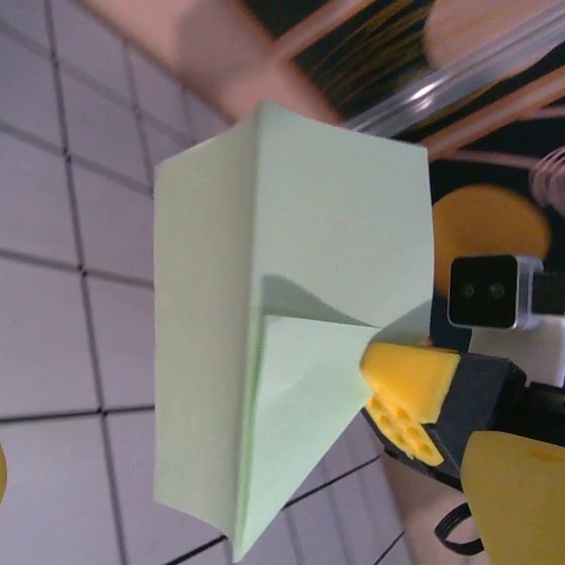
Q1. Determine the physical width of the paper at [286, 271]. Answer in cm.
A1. 13.2 centimeters

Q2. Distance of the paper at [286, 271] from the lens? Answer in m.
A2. 0.199 meters

